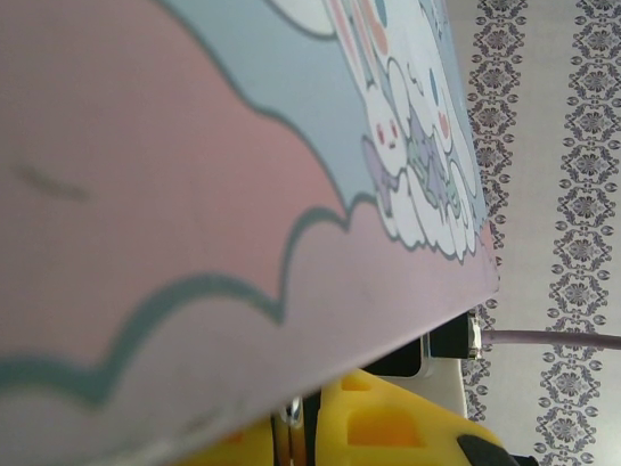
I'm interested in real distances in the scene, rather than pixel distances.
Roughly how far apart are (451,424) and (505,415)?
64.6 cm

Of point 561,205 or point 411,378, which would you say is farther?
point 561,205

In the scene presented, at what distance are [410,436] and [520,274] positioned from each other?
0.63 m

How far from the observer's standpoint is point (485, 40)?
2.211ft

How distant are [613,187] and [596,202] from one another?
29 millimetres

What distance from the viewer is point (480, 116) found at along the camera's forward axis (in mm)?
666

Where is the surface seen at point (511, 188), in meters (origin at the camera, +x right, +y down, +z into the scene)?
(0.286, -0.064, 0.648)

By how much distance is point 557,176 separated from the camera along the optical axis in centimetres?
63.6

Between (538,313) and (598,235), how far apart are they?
13.4cm

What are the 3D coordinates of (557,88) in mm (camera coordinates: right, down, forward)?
(354, -208, 647)

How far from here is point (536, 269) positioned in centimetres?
63.1

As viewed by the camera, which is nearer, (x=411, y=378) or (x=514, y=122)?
(x=411, y=378)

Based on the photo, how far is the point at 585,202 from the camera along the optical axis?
62.6 cm

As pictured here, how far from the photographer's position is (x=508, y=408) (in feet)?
2.04

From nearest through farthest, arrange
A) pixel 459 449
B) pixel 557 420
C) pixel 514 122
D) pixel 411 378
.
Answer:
1. pixel 459 449
2. pixel 411 378
3. pixel 557 420
4. pixel 514 122

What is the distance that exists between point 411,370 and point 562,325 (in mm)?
522

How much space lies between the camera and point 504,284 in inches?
25.14

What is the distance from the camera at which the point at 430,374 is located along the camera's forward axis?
0.635ft

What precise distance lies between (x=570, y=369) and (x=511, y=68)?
43.0 cm

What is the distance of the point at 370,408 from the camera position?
0.07 metres

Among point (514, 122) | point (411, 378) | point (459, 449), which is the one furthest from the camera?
point (514, 122)

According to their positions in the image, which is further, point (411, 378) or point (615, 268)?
point (615, 268)

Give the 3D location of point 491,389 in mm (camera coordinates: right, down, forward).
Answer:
(249, 215, 630)
